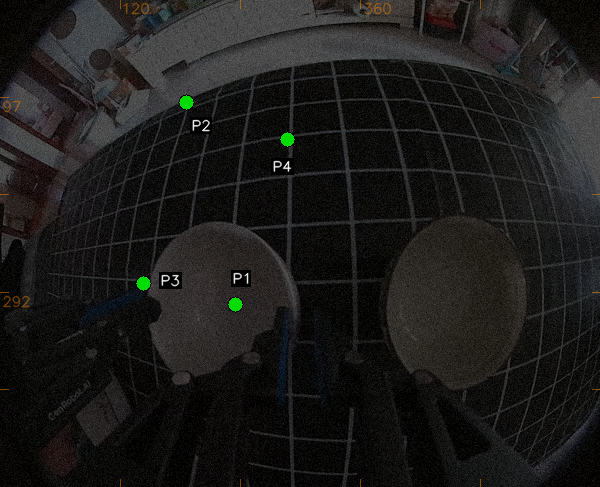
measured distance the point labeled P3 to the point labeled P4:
22.3 cm
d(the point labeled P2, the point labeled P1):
31.0 cm
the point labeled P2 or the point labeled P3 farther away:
The point labeled P2
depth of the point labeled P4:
20.8 cm
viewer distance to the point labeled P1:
15.6 cm
